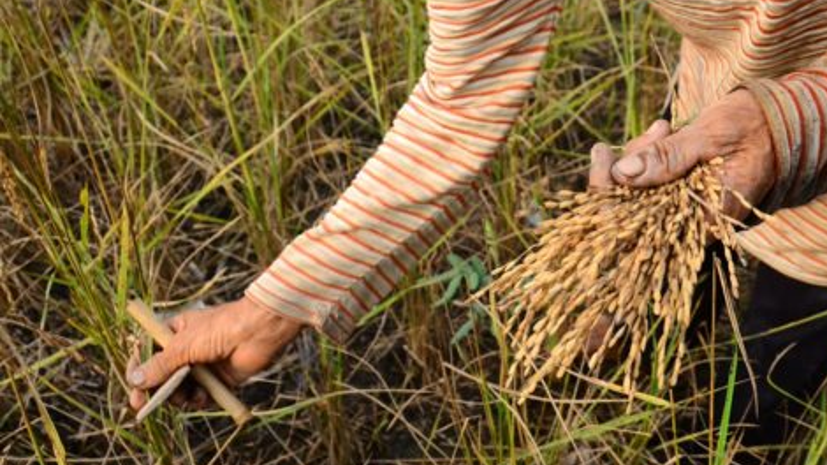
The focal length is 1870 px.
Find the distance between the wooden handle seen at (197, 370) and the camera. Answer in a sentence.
I'd estimate 1.46 meters.
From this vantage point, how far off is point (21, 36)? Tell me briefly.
Estimated at 1.81 meters.
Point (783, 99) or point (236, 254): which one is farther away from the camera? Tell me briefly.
Point (236, 254), I'd say.
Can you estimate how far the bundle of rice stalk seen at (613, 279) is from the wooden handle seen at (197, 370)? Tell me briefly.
Roughly 0.44 meters in a straight line.
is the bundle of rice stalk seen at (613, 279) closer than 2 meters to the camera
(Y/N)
Y
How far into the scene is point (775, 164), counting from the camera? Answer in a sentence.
The camera is 1.17 meters from point (775, 164).
